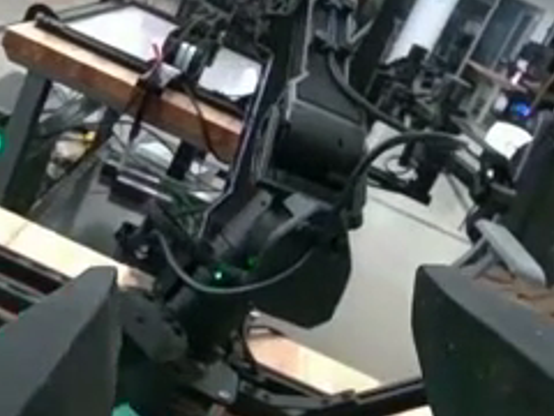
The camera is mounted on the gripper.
[request] the camera and the surface at (81, 197) more than 6 feet apart?
[reply] Yes
[request] Estimate the camera's range to the surface at (47, 52).
[reply] 5.4 feet
[request] what is distance of the surface at (333, 377) to the camera
[reply] 2.7 feet
[request] Which has the larger depth value, the surface at (361, 105) or the surface at (534, 273)?
[reply] The surface at (534, 273)
[request] More than 10 feet between the camera and the surface at (513, 65)?
[reply] Yes
